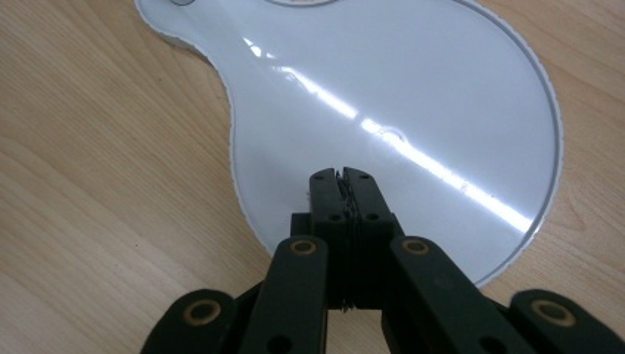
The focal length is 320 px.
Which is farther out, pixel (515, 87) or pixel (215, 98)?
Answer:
pixel (215, 98)
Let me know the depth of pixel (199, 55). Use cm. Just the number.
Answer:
19.0
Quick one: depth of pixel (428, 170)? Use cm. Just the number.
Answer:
16.7
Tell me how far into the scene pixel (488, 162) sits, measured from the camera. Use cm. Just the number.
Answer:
16.4
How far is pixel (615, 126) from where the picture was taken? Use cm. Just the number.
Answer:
16.6
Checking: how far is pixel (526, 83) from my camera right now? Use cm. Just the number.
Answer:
16.1
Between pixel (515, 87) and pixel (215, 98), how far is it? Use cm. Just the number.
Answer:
16.2
